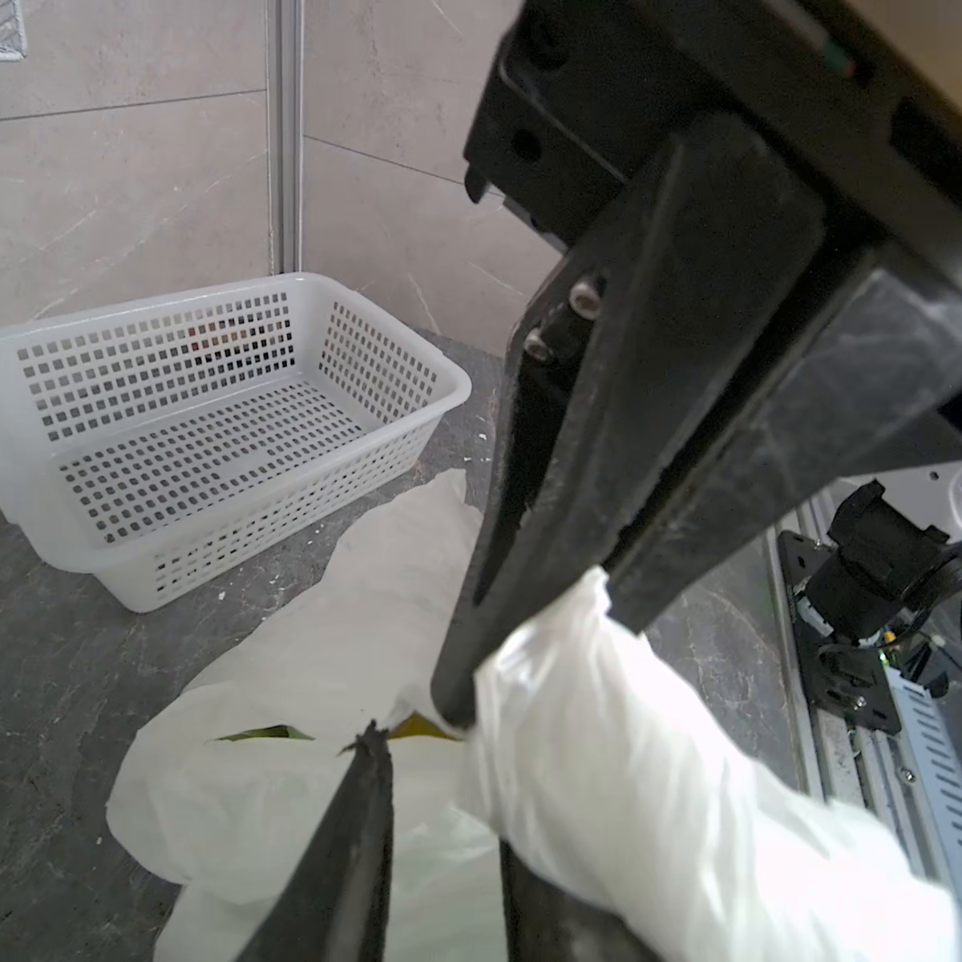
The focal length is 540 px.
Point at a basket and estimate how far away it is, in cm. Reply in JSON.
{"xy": [174, 426], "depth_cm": 53.0}
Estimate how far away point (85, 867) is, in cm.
28.0
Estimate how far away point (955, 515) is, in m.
0.379
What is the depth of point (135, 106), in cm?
52.7
